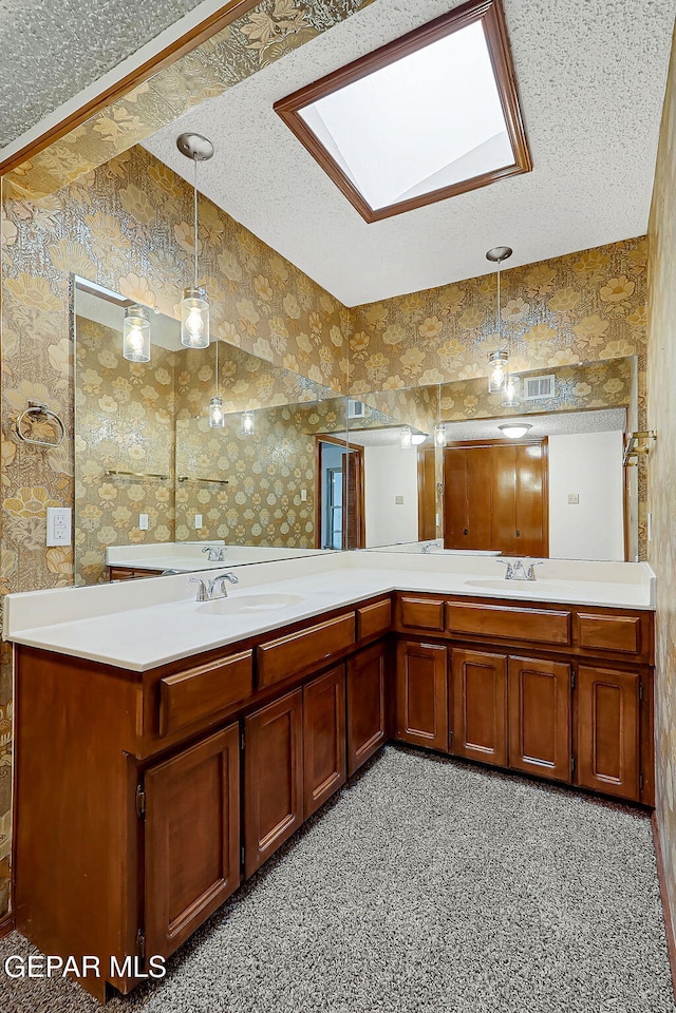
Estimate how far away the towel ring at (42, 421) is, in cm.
157.2
